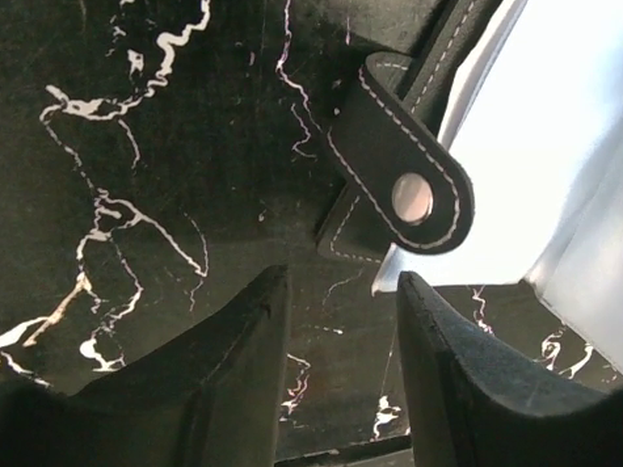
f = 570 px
Query: Between the surface at <36, 12> and the surface at <113, 185>, which is further from where the shot was taken?
Result: The surface at <113, 185>, by depth.
Query: Relative to the surface at <155, 97>, how far back does the surface at <312, 231> sit? No need to be exact.
Result: Around 4 centimetres deeper.
Query: Looking at this photo, what's the depth of the surface at <135, 54>? No need to be exact.
Result: It's roughly 11 centimetres from the lens.
Query: Which sits in front relative to the camera, the surface at <188, 337> or the surface at <546, 264>?
Result: The surface at <188, 337>.
Query: Please give distance of the surface at <36, 12> from the surface at <546, 264>. No need to be exact.
Result: That's roughly 16 centimetres.
